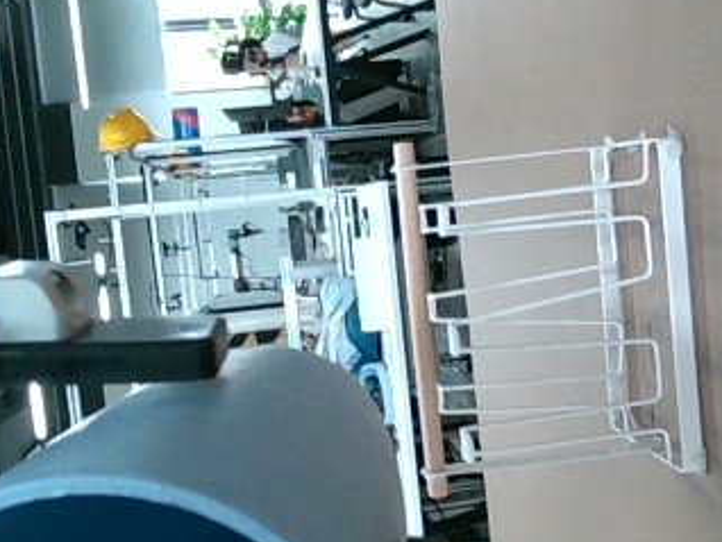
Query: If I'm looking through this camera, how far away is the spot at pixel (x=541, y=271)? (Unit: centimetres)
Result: about 93cm
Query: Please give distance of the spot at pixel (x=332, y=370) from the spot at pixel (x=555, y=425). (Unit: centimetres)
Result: about 81cm
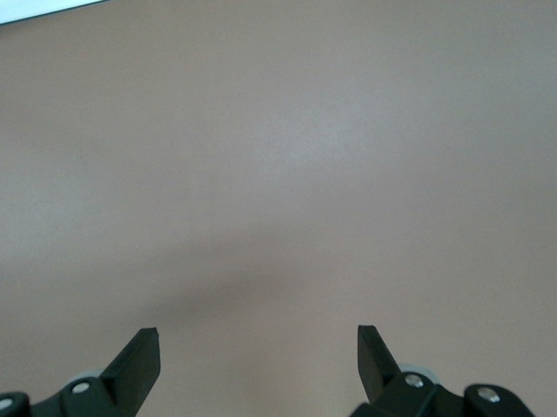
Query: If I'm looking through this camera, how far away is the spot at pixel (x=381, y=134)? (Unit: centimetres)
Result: about 61cm
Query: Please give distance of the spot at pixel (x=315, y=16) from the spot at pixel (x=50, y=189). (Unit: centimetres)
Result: about 57cm
